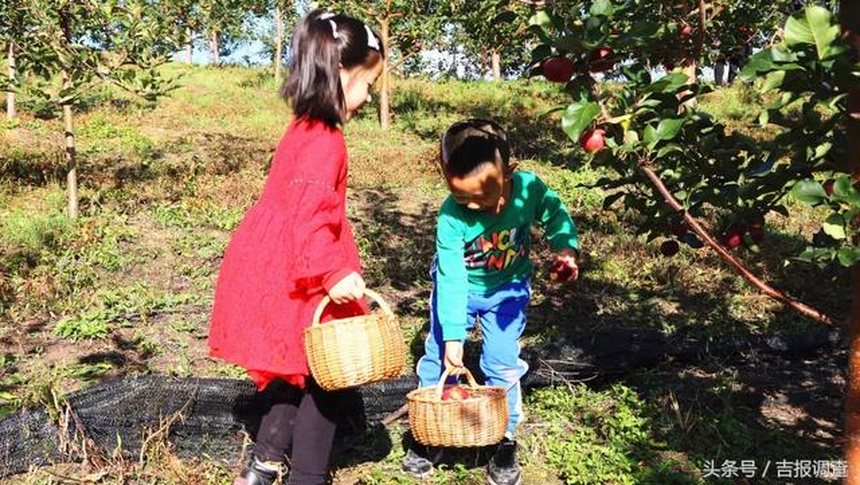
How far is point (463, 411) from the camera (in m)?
2.361
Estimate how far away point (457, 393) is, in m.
2.512
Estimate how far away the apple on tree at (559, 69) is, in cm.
165.6
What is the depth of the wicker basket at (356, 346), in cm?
207.2
